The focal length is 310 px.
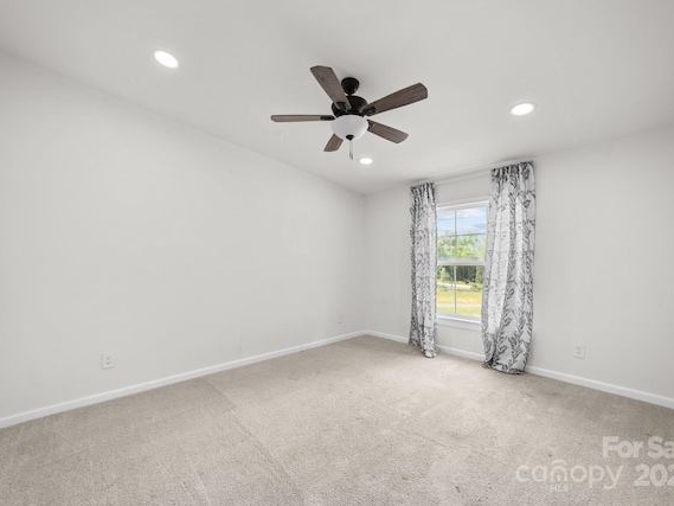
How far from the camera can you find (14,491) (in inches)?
62.8

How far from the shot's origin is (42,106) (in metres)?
2.39

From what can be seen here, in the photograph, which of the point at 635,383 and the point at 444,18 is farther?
the point at 635,383

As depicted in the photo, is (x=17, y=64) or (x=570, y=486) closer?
(x=570, y=486)

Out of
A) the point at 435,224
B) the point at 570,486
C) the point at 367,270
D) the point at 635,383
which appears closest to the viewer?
the point at 570,486

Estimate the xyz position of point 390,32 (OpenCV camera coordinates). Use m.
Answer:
(0.31, -1.25, 1.73)

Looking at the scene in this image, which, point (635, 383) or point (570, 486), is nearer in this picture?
point (570, 486)

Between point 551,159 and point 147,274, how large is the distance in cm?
411

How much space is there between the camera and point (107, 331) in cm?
264

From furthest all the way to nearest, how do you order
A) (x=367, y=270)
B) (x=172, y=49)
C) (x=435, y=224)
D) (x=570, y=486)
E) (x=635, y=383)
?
1. (x=367, y=270)
2. (x=435, y=224)
3. (x=635, y=383)
4. (x=172, y=49)
5. (x=570, y=486)

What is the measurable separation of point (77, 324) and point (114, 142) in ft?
5.02

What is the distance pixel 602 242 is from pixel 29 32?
4700mm

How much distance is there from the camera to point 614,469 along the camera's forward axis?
1690 mm

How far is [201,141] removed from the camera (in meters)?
3.22

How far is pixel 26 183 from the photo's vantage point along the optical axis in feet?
7.62

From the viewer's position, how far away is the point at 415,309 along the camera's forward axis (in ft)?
13.9

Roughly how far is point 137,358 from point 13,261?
1.16 meters

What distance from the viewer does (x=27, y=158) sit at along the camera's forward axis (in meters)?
2.33

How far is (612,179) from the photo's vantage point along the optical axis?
2.72 meters

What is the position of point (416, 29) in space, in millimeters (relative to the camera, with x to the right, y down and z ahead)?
(446, -1246, 1698)

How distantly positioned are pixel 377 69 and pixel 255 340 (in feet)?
9.79

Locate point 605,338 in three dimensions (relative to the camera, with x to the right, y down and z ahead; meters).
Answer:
(2.47, 0.78, 2.74)

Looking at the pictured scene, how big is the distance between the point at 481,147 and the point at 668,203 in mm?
1557
